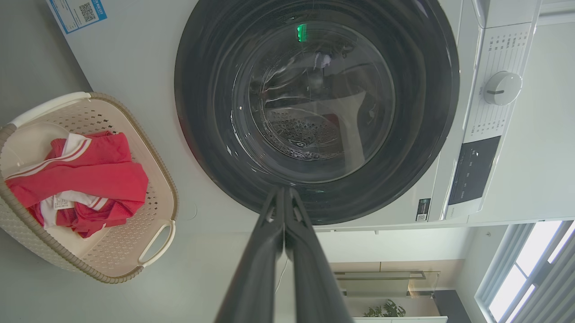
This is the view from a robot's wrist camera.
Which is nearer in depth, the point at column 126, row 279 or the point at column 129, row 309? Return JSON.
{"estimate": "point at column 126, row 279"}
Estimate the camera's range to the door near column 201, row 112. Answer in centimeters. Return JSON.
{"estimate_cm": 38.0}
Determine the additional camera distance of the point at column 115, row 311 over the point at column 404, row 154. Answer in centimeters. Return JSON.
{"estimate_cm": 8.6}
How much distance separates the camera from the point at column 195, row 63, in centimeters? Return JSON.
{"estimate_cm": 34.1}
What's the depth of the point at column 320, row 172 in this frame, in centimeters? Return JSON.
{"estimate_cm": 45.3}
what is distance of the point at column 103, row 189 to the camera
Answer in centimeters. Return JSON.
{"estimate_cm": 33.1}
